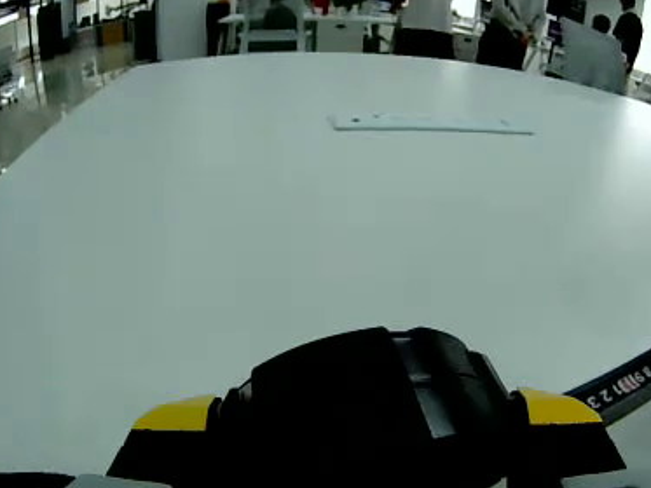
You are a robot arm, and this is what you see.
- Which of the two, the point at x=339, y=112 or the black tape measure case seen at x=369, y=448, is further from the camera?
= point at x=339, y=112
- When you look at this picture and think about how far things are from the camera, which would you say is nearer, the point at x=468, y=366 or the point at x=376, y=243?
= point at x=468, y=366
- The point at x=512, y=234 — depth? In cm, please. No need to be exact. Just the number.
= 26
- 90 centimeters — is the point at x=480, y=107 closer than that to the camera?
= yep
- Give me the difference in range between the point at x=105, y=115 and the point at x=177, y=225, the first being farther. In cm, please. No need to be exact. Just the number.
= 21
